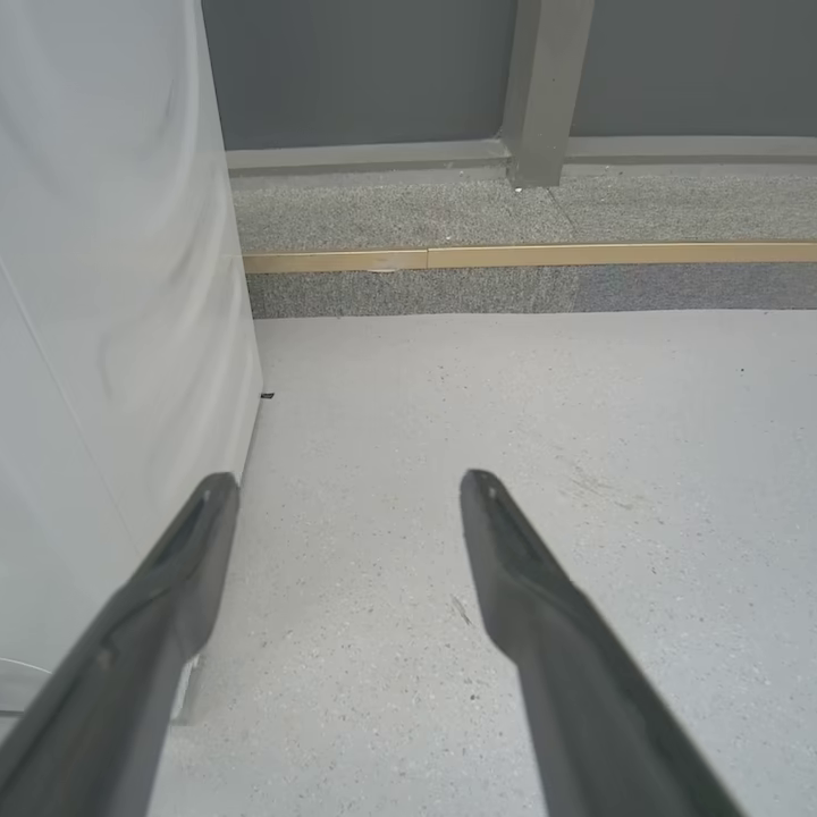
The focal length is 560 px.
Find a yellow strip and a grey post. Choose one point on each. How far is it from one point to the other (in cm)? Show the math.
Yellow strip: at (697, 251), depth ≈ 82.4 cm
Grey post: at (540, 117), depth ≈ 89.2 cm
Offset across the image ≈ 31.5 cm
Depth offset = 89.2 - 82.4 = 6.8 cm
Distance = sqrt(offset across the image^2 + depth offset^2) = sqrt(31.5^2 + 6.8^2) = 32.2 cm
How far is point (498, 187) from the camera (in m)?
0.981
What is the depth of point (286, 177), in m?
1.026
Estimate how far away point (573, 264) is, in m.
0.839
